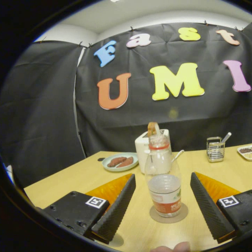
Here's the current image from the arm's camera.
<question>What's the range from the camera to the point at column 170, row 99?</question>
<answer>0.67 metres</answer>
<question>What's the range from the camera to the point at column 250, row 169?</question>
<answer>0.18 metres</answer>
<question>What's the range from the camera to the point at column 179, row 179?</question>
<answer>0.15 metres</answer>
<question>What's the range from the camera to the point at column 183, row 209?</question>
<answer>0.18 metres</answer>
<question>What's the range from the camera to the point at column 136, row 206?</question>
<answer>0.25 metres</answer>
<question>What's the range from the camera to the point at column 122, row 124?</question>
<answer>0.85 metres</answer>
